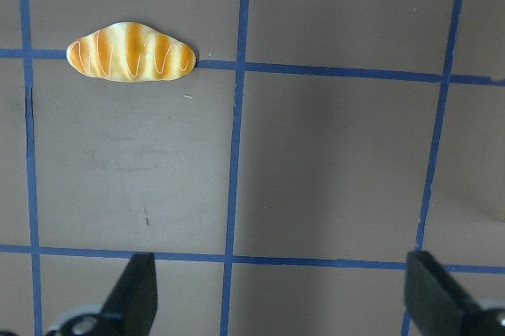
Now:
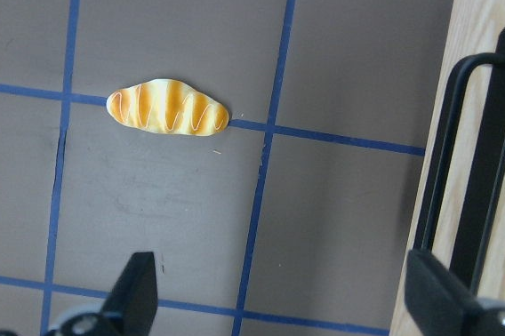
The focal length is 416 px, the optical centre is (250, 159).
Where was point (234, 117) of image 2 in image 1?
[201, 58]
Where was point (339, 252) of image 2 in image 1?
[325, 189]
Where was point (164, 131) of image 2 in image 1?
[129, 78]
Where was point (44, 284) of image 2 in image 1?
[30, 247]
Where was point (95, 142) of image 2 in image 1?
[62, 98]
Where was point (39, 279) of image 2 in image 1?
[25, 243]
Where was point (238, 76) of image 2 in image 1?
[201, 13]
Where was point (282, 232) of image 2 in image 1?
[264, 174]
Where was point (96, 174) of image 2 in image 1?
[68, 131]
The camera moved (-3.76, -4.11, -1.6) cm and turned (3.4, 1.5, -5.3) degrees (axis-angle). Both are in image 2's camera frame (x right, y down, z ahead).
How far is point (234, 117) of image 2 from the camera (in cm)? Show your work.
In image 1: (201, 58)
Lens distortion: small
Corrected for the turn = (201, 58) rotated by (-3.4, -1.5, 5.3) degrees = (199, 79)
Disparity in y = 79 - 117 = -38 px
Pixels from centre = 79 - 159 = -80 px
Depth = (focal length * move down - pixels from centre * move ahead) / disparity = (416 * (-4.11) - (-80) * (-1.6)) / (-38) = (-1709.76 - 128) / (-38) = -1837.76 / (-38) = 48.4 cm
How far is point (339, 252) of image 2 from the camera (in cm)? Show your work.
In image 1: (325, 189)
Lens distortion: small
Corrected for the turn = (325, 189) rotated by (-3.4, -1.5, 5.3) degrees = (310, 220)
Disparity in y = 220 - 252 = -32 px
Pixels from centre = 220 - 159 = 61 px
Depth = (focal length * move down - pixels from centre * move ahead) / disparity = (416 * (-4.11) - 61 * (-1.6)) / (-32) = (-1709.76 - (-97.6)) / (-32) = -1612.16 / (-32) = 50.4 cm
